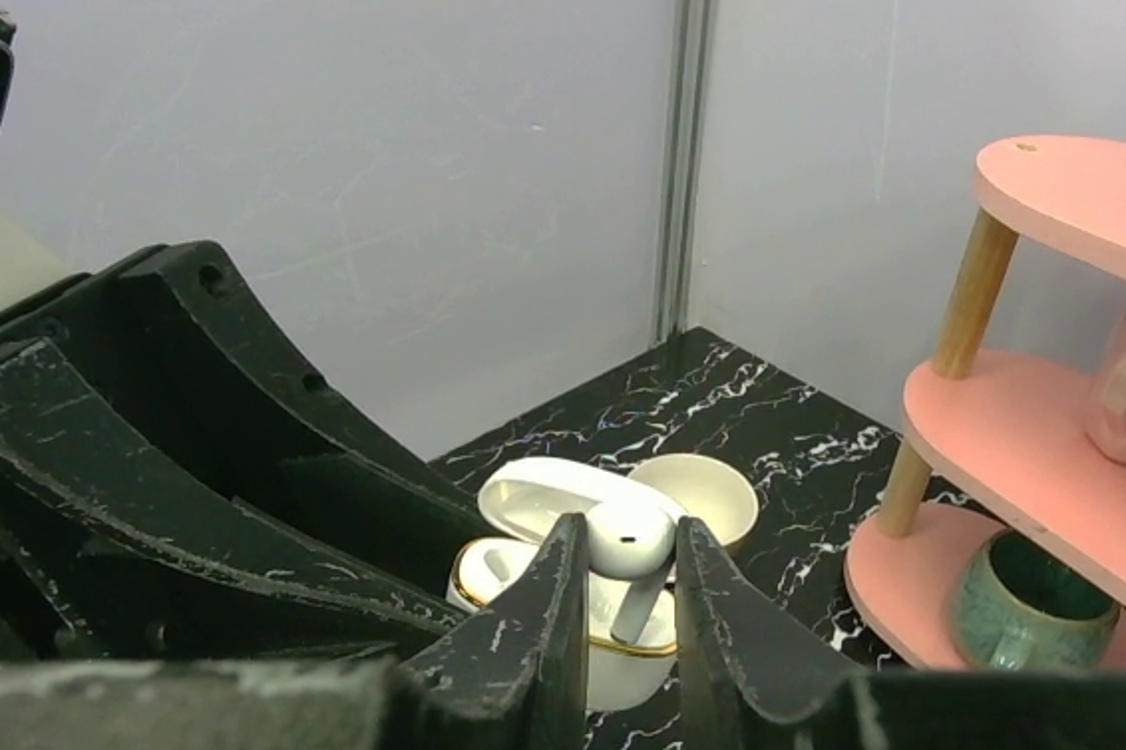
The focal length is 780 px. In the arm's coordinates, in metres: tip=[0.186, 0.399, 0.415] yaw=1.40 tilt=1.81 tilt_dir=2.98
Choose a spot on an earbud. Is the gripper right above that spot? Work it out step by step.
Earbud: at (631, 534)
Spot straight below the gripper: (633, 533)
Error right in the picture ≈ 0.000 m
Error up in the picture ≈ -0.006 m
Picture right, in the arm's axes = (cos(yaw), sin(yaw)) = (cos(1.40), sin(1.40)) = (0.170, 0.985)
Picture up, in the arm's axes = (-sin(yaw), cos(yaw)) = (-0.985, 0.170)
Move = error right × picture right + error up × picture up = 0.000 × (0.170, 0.985) + (-0.006) × (-0.985, 0.170) = (0.006, -0.001) m
Goal = tip + move = (0.186, 0.399) + (0.006, -0.001) = (0.192, 0.398) m
Length of the move = √(0.006² + (-0.001)²) = 0.006 m
Lined up (within 0.02 m)? 0.006 < 0.02, so yes
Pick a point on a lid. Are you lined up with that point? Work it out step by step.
Lid: at (530, 492)
Spot straight below the gripper: (633, 533)
Error right in the picture ≈ -0.022 m
Error up in the picture ≈ 0.023 m
Picture right, in the arm's axes = (cos(yaw), sin(yaw)) = (cos(1.40), sin(1.40)) = (0.170, 0.985)
Picture up, in the arm's axes = (-sin(yaw), cos(yaw)) = (-0.985, 0.170)
Move = error right × picture right + error up × picture up = -0.022 × (0.170, 0.985) + 0.023 × (-0.985, 0.170) = (-0.026, -0.018) m
Goal = tip + move = (0.186, 0.399) + (-0.026, -0.018) = (0.160, 0.381) m
Length of the move = √((-0.026)² + (-0.018)²) = 0.032 m
Lined up (within 0.02 m)? 0.032 ≥ 0.02, so no
